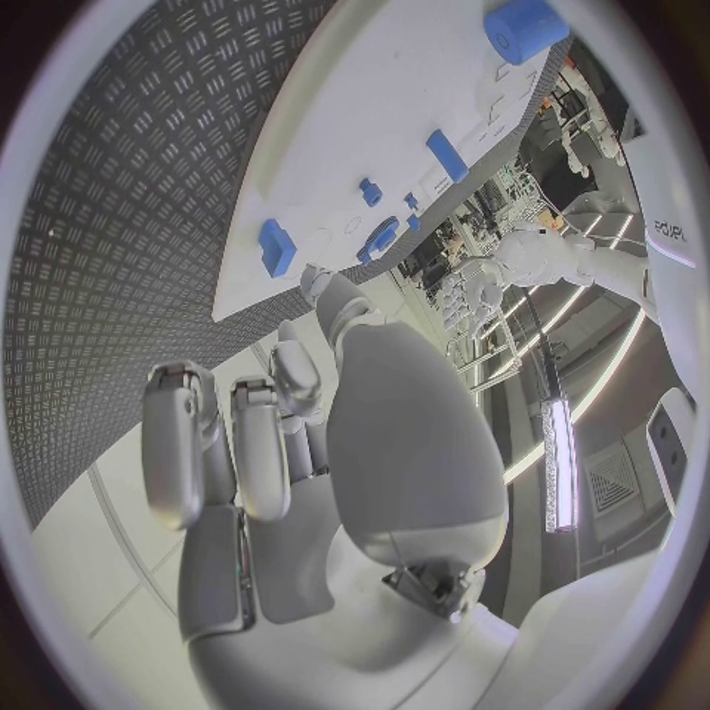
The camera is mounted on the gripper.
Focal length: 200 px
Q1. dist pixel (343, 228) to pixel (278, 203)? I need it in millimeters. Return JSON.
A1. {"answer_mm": 115}

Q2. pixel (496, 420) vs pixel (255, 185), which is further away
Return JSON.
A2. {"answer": "pixel (496, 420)"}

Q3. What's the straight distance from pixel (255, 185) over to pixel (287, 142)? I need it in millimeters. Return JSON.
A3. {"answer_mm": 27}

